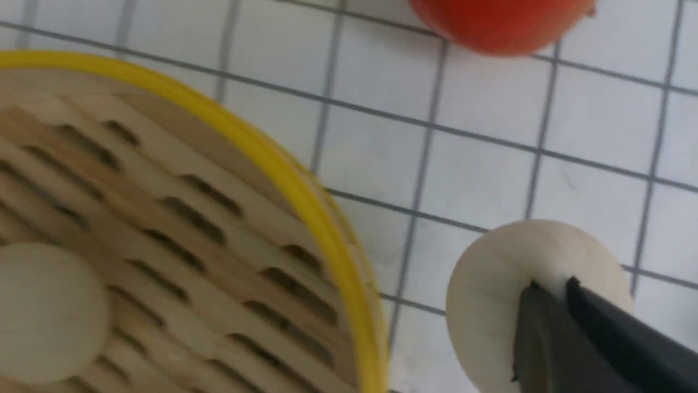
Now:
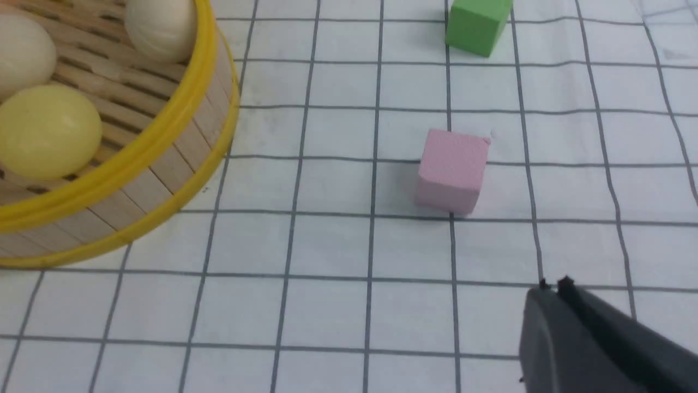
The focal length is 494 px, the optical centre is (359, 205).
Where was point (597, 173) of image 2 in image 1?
out of view
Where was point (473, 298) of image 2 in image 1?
out of view
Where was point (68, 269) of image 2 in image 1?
out of view
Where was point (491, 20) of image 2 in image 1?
out of view
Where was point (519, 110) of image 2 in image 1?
out of view
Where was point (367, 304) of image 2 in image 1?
out of view
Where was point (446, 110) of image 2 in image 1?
out of view
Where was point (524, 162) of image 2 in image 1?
out of view
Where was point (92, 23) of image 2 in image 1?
[141, 217]
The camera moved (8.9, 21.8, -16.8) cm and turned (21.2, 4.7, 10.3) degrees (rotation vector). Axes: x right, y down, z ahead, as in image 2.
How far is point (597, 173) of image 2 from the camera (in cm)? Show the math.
Same point in image 1: out of view, so can't triangulate
Depth: about 30.7 cm
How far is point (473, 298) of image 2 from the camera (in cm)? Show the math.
Same point in image 1: out of view, so can't triangulate
Depth: about 27.6 cm
